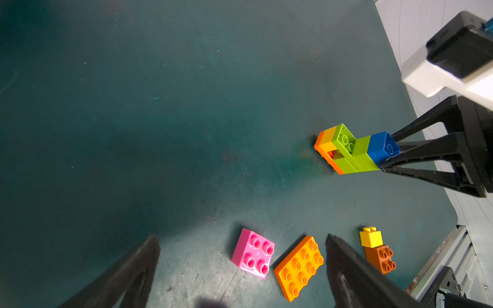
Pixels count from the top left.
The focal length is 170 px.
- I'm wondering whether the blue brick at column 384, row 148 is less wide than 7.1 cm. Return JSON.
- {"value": true}
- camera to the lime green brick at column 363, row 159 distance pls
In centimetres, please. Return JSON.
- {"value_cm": 22.1}
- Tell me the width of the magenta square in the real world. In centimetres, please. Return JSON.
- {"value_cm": 3.5}
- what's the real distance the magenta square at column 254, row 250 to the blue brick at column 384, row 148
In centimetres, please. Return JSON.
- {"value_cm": 18.2}
